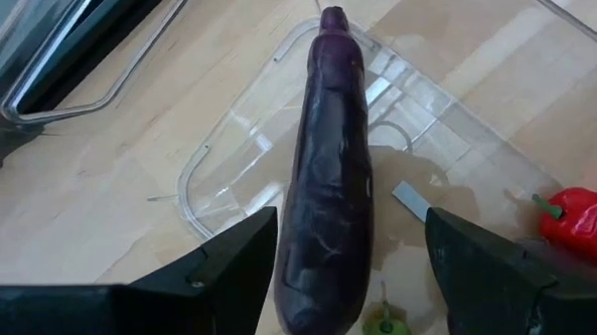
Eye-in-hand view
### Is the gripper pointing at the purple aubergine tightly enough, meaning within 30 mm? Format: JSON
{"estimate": true}

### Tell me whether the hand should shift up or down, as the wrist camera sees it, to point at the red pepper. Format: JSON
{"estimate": "down"}

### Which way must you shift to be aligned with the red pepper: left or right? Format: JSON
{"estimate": "right"}

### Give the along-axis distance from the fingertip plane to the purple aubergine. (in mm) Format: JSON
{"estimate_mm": 14}

